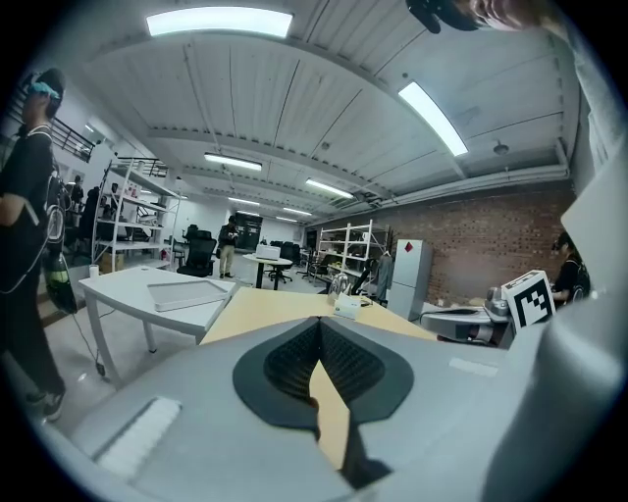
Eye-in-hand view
Which is the closer of the two, the point at (335,217) or the point at (235,125)? Answer: the point at (235,125)
Work out whether the point at (319,160) or the point at (378,310) is the more distant one. Answer: The point at (319,160) is deeper.
How far is the point at (409,125) from me, looking through this camera? Roughly is fine. Answer: 5 feet, roughly.
i need the depth for the point at (285,279)
Roughly is fine. Answer: The point at (285,279) sits about 14 feet away.
what is distance between the point at (312,314) and the point at (409,125)
Roughly is fine. Answer: My estimate is 8 feet.
does the camera sit more than 1 foot from the point at (312,314)
Yes or no? Answer: yes
